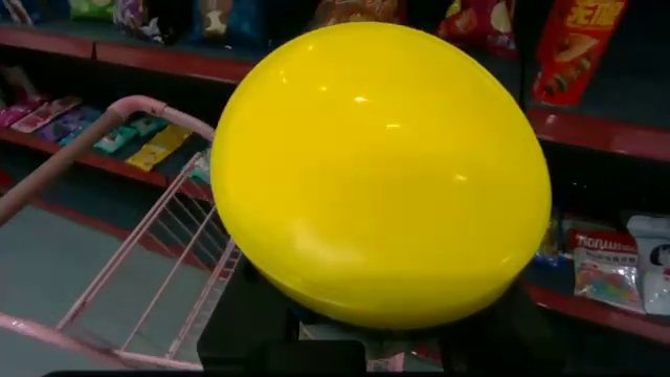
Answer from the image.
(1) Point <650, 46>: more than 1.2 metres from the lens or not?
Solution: No.
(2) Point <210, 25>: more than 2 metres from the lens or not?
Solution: No.
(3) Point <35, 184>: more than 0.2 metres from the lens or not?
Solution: Yes.
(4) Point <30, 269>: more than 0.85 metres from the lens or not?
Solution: Yes.
